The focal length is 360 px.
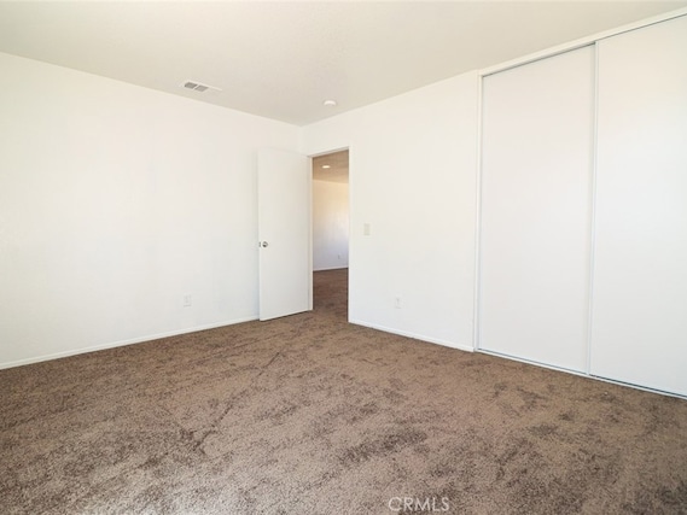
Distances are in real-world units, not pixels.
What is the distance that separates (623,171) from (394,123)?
2120mm

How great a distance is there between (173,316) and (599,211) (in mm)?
4083

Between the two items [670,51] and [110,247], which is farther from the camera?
[110,247]

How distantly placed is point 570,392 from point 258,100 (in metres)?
3.97

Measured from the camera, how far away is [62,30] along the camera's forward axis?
8.31 feet

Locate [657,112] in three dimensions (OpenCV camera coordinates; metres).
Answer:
(2.15, -0.99, 2.57)

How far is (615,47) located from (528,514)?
3.07 m

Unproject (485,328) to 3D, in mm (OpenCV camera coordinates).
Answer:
(1341, 674, 3477)

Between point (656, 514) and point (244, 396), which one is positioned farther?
point (244, 396)

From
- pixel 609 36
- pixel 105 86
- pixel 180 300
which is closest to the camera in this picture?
pixel 609 36

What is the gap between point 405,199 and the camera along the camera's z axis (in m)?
3.92

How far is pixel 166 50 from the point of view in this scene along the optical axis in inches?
111

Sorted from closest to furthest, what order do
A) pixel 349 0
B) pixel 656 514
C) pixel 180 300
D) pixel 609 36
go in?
pixel 656 514 → pixel 349 0 → pixel 609 36 → pixel 180 300

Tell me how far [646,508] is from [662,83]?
2.60 metres

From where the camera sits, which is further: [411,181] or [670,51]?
[411,181]

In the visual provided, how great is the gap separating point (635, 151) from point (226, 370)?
3487 millimetres

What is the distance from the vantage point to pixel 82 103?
127 inches

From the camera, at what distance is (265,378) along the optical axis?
2.81 meters

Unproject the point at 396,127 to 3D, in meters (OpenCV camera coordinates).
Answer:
(0.57, -1.42, 3.95)

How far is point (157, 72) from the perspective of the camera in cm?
326

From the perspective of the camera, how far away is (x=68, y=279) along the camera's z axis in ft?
10.5

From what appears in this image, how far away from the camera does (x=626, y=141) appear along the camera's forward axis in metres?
2.68

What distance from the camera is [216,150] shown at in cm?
421
